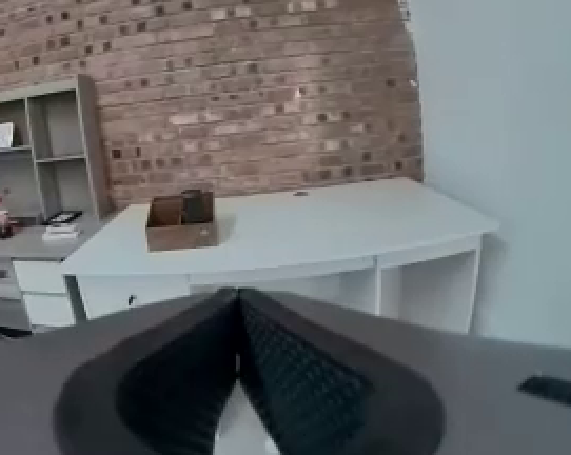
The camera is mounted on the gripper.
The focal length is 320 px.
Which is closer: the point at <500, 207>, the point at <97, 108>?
The point at <500, 207>.
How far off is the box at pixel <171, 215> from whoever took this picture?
92.7 cm.
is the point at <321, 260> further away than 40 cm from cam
Yes.
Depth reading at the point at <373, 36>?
114.1 cm.
